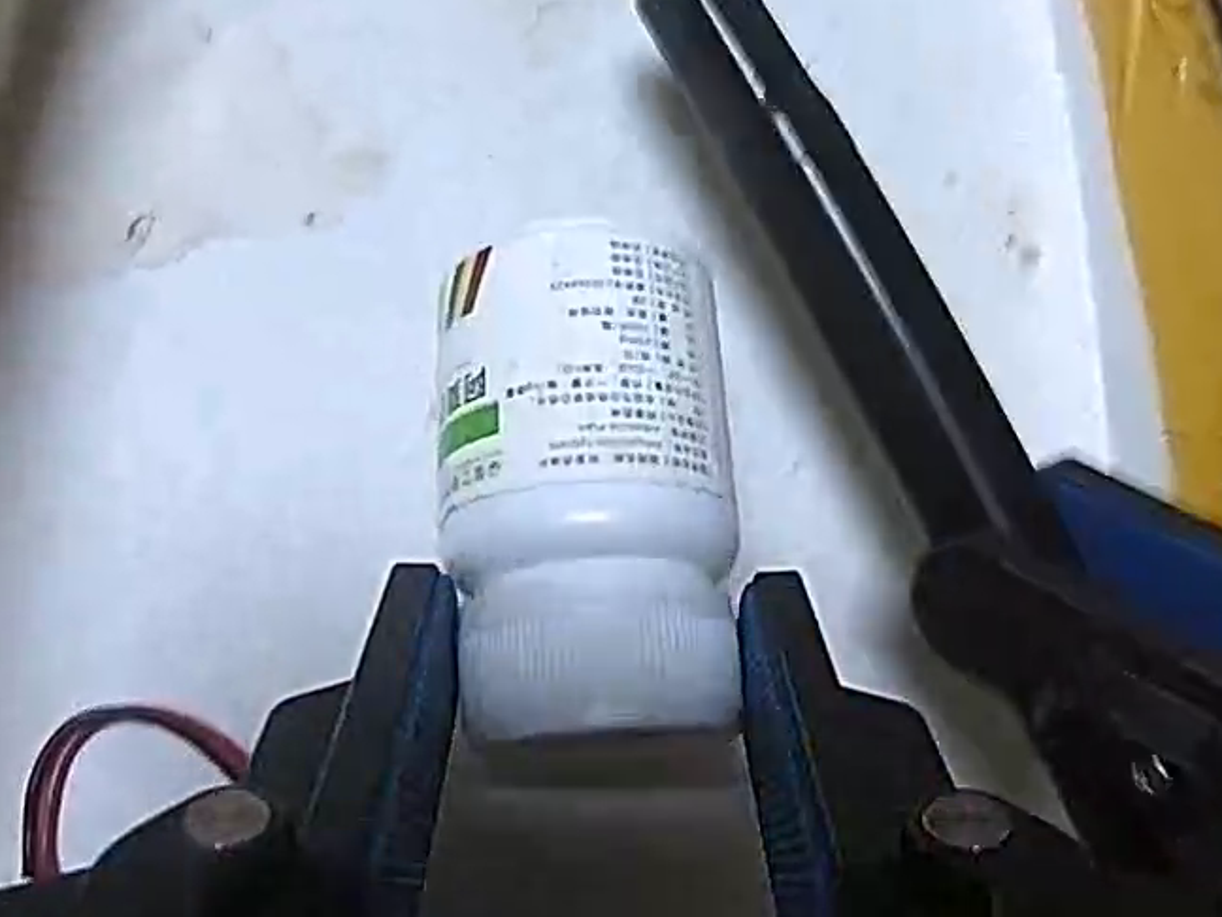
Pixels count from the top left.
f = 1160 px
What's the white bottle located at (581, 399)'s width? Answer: 33 mm
